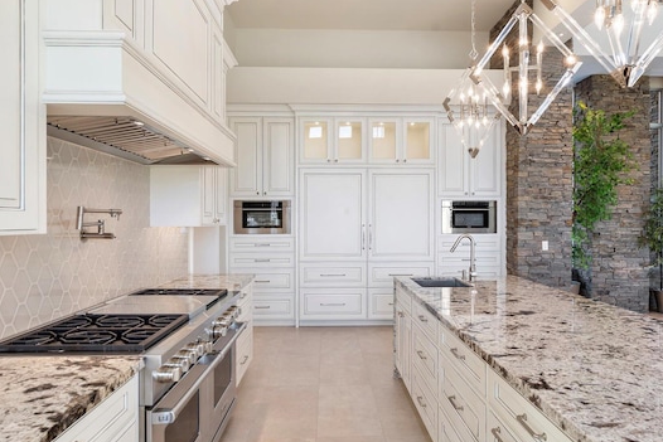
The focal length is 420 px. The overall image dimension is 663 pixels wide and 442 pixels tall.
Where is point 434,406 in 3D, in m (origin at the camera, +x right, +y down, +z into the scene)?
(0.53, 0.95, 2.18)

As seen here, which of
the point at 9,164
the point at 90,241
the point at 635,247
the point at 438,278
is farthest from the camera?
the point at 635,247

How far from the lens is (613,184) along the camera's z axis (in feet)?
17.4

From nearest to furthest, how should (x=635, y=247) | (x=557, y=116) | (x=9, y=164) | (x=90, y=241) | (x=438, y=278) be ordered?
1. (x=9, y=164)
2. (x=90, y=241)
3. (x=438, y=278)
4. (x=557, y=116)
5. (x=635, y=247)

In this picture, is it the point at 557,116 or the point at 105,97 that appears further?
the point at 557,116

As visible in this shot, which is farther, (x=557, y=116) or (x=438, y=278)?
(x=557, y=116)

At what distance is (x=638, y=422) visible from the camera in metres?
0.91

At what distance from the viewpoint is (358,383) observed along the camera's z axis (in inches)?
134

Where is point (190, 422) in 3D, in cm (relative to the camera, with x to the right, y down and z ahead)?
(-60, 86, 185)

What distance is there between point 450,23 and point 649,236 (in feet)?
13.0

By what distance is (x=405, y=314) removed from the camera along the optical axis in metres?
2.99

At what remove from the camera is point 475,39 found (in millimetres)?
5469

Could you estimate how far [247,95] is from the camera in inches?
197

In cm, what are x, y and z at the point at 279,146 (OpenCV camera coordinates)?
(-63, -90, 513)

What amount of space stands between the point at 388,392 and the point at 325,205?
2.47 meters

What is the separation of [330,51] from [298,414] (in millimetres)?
4370

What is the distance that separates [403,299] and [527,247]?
2.42 metres

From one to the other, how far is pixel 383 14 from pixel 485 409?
472 cm

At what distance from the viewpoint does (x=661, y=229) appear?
5.66 m

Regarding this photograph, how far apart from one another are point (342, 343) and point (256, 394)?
1466 mm

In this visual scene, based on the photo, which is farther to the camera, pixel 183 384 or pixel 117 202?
pixel 117 202

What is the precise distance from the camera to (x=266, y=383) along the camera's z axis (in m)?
3.42

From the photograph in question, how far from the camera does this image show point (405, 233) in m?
5.13
